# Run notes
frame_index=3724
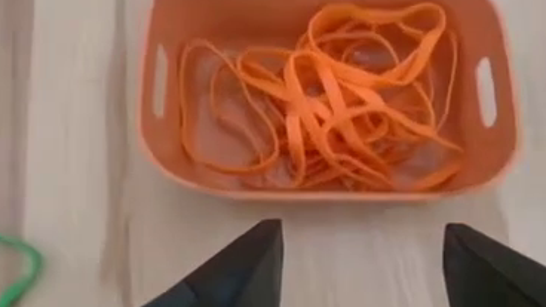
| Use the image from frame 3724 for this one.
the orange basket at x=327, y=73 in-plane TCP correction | Left by 8 mm and up by 15 mm |
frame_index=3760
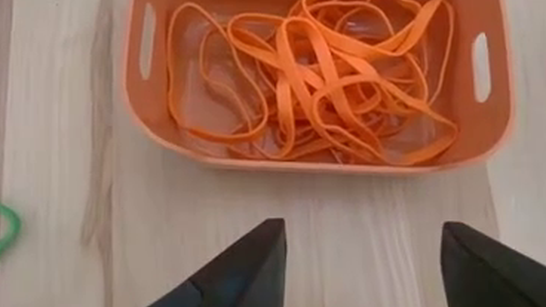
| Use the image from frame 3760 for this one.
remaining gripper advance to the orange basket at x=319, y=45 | 123 mm |
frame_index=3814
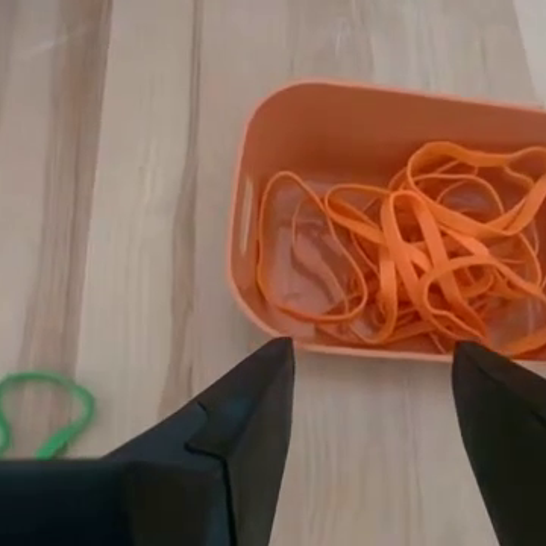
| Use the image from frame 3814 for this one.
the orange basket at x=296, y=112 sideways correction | Left by 24 mm |
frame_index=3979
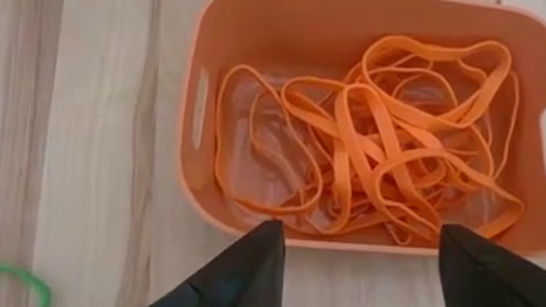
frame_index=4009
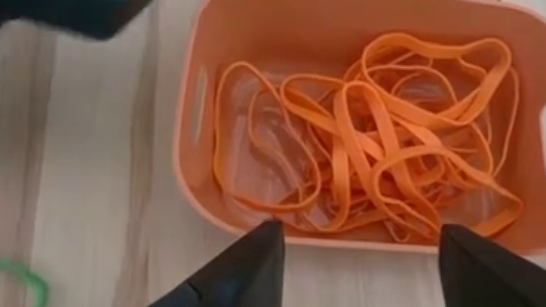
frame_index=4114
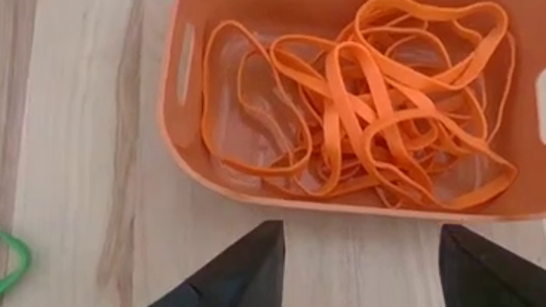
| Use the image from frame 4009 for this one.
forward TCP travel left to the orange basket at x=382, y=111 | 99 mm |
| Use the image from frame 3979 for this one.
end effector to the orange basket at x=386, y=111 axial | 100 mm |
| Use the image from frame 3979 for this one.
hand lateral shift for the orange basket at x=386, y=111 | Right by 17 mm |
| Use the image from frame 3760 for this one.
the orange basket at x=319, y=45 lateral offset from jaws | Left by 11 mm |
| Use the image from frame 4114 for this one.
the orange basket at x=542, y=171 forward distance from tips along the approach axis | 84 mm |
